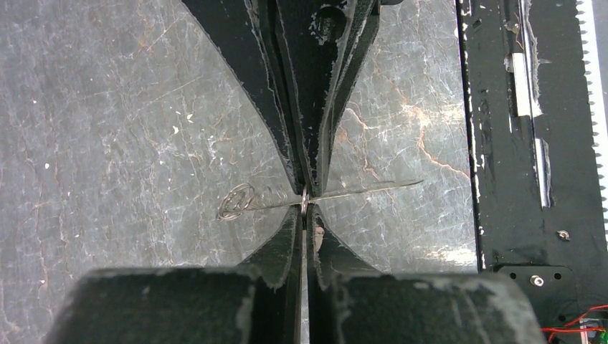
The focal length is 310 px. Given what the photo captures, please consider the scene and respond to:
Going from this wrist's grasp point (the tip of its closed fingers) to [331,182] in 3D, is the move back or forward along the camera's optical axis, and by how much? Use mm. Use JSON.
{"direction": "forward", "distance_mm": 209}

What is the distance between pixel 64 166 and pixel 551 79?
609 millimetres

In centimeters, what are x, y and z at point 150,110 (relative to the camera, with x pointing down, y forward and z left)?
(-8.3, 40.8, 21.0)

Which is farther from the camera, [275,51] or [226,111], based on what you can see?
[226,111]

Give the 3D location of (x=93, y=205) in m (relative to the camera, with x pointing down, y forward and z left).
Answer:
(0.043, 0.412, 0.289)

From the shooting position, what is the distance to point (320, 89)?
8.8 centimetres

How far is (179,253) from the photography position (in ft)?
1.260

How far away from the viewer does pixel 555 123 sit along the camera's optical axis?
0.318 meters

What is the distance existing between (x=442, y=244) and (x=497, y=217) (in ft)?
0.203

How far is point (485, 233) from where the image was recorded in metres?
0.324

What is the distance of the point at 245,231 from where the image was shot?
37.1 cm

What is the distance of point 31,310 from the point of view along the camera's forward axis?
1.362 feet

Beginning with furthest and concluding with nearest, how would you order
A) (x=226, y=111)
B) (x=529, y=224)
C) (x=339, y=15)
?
1. (x=226, y=111)
2. (x=529, y=224)
3. (x=339, y=15)

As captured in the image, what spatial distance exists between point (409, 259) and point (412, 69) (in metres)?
0.214

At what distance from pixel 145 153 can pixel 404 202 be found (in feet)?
1.088

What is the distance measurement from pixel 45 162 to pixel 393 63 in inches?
19.16

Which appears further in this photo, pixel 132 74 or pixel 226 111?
pixel 132 74

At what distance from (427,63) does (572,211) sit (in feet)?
0.699

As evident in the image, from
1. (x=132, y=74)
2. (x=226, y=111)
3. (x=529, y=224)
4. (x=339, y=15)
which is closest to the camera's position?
(x=339, y=15)

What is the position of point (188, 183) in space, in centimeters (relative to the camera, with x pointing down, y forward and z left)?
(1.4, 39.0, 15.2)

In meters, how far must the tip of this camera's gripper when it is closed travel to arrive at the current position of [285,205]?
0.218

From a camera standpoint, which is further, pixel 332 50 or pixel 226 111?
pixel 226 111

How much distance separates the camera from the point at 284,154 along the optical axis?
11.4 centimetres

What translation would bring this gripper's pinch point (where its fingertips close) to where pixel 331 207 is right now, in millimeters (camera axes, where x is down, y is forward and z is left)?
(21, 206, -28)

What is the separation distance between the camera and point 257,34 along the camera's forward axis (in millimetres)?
78

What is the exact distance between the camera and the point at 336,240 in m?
0.101

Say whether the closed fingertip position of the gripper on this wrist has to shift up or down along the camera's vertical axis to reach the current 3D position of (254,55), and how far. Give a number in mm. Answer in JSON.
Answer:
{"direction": "up", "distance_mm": 50}
